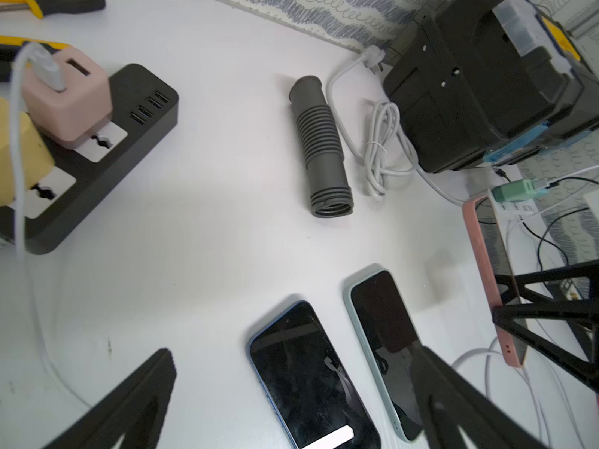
Prompt: What's the depth of the surface at (x=218, y=51) in this frame (centimetres)? Just the number.
Response: 30.1

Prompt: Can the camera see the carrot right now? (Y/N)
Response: N.

Prompt: Give the pixel coordinates of a phone. Answer "missing" if you can't see it.
Response: (x=489, y=272)

Prompt: Find the black power strip and give the pixel. Answer "missing" if you can't see it.
Response: (x=93, y=167)

